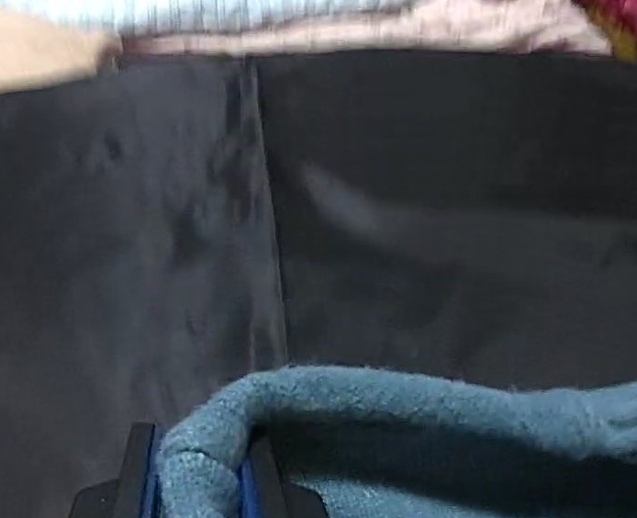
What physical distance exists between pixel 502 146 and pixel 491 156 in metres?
0.01

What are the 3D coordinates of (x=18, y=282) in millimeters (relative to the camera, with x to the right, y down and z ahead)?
(-125, 9, 213)

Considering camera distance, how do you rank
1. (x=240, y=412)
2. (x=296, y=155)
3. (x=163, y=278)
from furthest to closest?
(x=296, y=155)
(x=163, y=278)
(x=240, y=412)

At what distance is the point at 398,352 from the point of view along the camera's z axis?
0.20m

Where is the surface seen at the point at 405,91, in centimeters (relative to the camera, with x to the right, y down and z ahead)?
(5.1, -9.2, 30.3)

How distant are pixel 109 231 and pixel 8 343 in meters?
0.07

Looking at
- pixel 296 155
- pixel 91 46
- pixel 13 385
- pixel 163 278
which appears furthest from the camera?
pixel 91 46

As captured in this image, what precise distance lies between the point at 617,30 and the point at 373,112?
77.4cm

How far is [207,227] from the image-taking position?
0.23 meters

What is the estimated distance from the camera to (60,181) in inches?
10.00

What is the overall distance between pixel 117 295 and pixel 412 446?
0.13m

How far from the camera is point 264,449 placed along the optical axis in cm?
10.6

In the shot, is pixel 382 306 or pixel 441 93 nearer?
pixel 382 306

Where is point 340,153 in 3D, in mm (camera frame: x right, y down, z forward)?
(12, -49, 265)

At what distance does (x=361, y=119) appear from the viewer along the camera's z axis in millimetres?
284

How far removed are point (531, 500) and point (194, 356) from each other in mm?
122

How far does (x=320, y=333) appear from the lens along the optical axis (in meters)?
0.20

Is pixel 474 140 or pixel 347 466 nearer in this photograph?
pixel 347 466

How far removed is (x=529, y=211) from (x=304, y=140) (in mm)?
112

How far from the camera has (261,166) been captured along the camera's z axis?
260 millimetres

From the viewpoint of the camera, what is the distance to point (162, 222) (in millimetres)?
235

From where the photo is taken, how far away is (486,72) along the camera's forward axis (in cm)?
32.1

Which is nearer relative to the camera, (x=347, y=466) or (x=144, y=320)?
(x=347, y=466)
